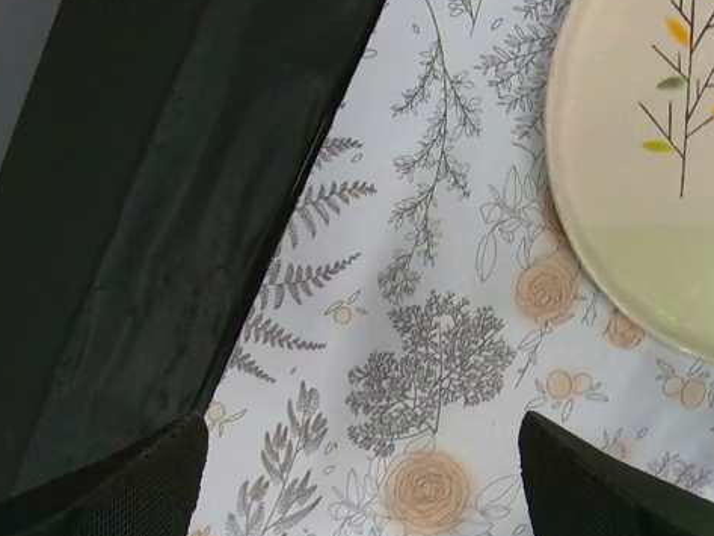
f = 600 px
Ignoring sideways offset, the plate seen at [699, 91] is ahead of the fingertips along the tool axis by 16.1 cm.
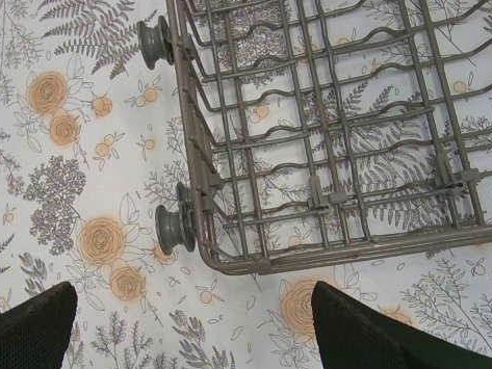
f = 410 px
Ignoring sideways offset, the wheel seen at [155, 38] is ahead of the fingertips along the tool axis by 17.2 cm.
